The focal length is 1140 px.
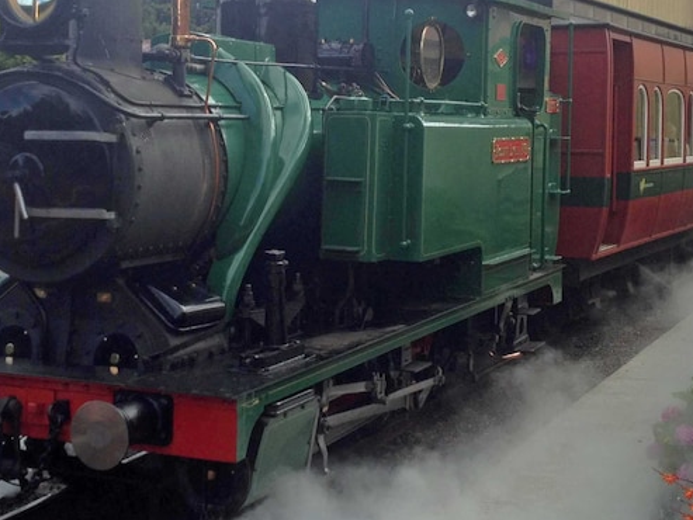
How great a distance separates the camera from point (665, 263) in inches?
515

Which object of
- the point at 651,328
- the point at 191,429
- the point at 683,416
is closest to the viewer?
the point at 191,429

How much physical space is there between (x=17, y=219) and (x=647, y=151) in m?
6.77

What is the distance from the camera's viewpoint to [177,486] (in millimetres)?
4860

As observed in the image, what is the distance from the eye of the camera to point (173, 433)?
442 cm

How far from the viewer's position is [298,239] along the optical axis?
5837 millimetres

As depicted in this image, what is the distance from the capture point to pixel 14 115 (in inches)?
184

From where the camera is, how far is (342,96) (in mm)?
5891

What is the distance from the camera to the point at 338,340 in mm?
5412

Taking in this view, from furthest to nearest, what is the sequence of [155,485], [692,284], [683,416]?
[692,284] > [683,416] > [155,485]

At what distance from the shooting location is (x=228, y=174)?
513 centimetres

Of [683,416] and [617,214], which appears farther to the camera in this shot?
[617,214]

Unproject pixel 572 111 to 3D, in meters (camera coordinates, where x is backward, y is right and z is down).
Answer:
(-8.83, 1.75, -1.15)

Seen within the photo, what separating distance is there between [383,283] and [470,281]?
530mm

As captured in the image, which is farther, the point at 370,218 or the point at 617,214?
the point at 617,214

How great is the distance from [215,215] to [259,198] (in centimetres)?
21

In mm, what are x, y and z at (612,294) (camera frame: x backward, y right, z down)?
(-11292, 2608, 336)

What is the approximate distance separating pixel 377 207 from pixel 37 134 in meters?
1.69

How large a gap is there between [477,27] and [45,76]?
279 cm

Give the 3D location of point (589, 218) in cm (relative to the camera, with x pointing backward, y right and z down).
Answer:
(-880, 187, -32)

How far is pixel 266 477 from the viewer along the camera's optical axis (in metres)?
4.68

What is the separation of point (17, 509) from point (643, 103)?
6.48 metres

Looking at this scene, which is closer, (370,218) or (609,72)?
(370,218)
